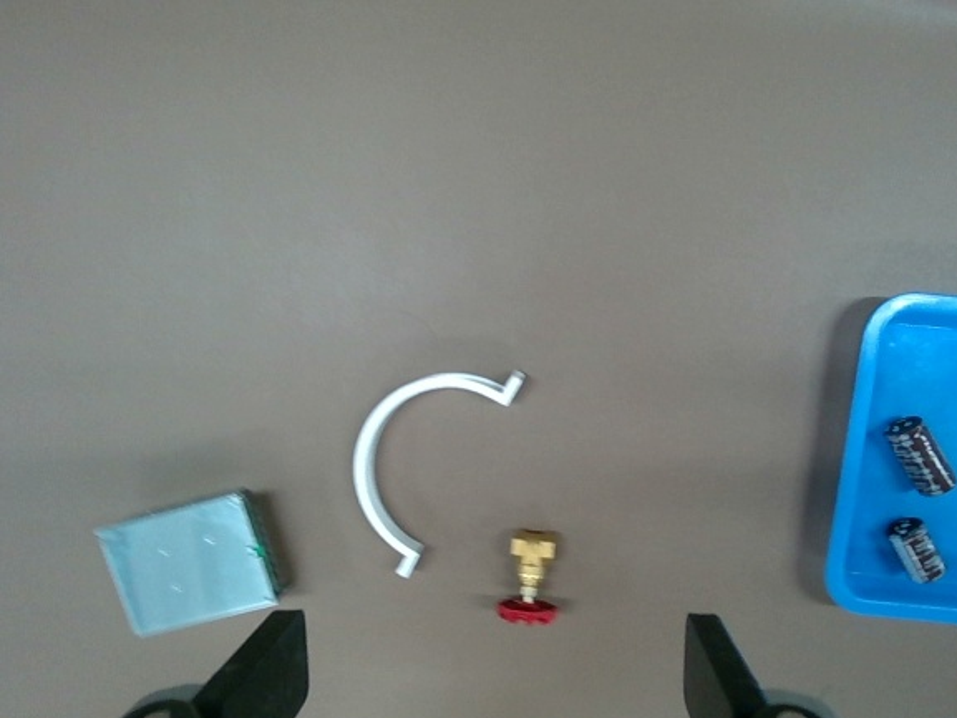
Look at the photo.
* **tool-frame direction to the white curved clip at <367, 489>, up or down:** down
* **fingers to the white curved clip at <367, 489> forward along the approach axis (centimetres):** 37
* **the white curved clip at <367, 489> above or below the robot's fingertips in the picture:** above
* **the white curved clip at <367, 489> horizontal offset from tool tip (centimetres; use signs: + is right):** -13
